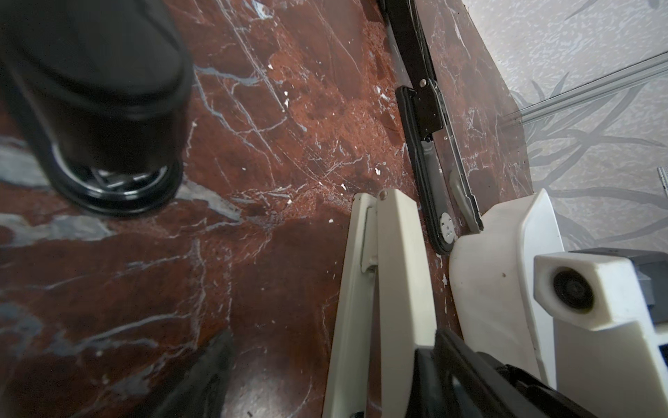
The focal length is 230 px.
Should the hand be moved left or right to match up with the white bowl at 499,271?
Right
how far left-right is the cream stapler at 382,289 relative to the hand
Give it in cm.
Right: 2.6 cm
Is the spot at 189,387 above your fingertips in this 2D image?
No
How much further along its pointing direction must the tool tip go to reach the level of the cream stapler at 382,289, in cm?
2.5 cm
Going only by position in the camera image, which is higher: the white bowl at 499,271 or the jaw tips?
The white bowl at 499,271
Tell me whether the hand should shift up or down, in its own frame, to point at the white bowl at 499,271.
Down
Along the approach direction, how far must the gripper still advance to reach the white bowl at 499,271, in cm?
8.8 cm
